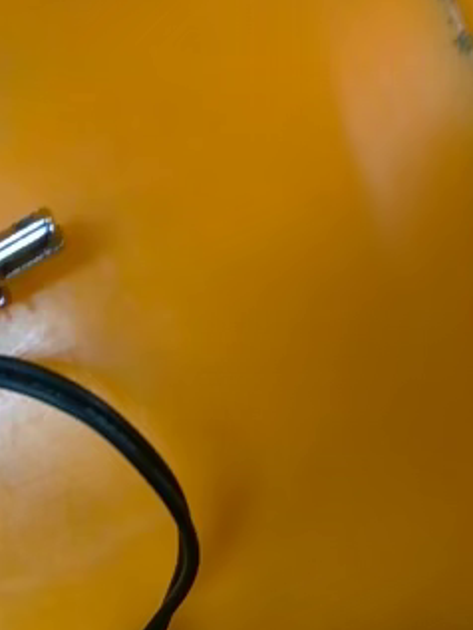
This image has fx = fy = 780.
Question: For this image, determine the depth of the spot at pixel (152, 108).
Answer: 10 centimetres

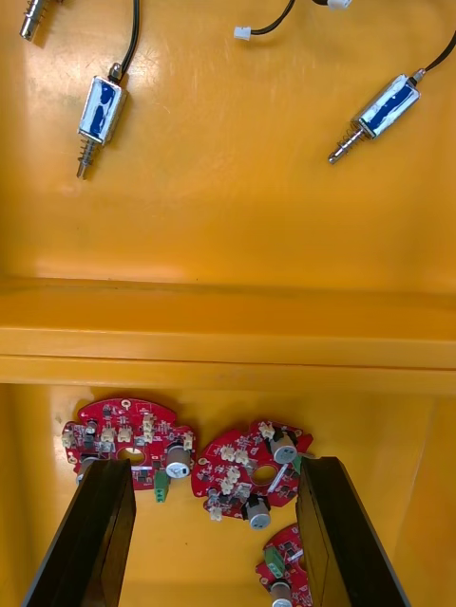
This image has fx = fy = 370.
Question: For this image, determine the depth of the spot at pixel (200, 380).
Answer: 18 centimetres

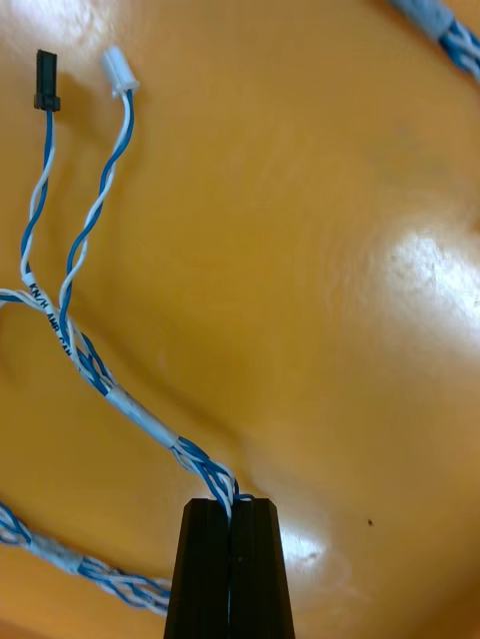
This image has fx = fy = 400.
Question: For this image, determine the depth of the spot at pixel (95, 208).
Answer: 10 centimetres

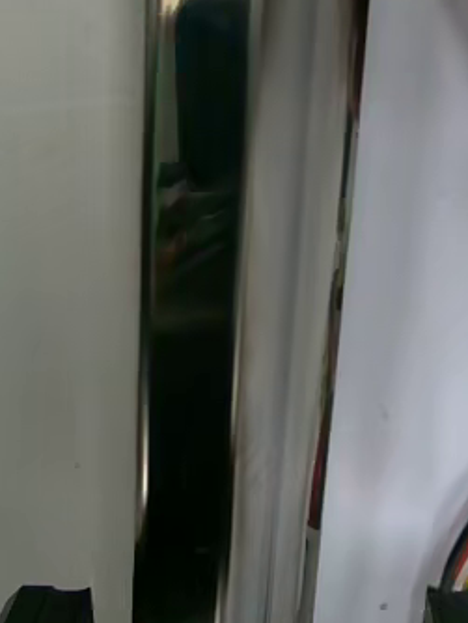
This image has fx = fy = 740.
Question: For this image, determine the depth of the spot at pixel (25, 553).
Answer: 13 centimetres

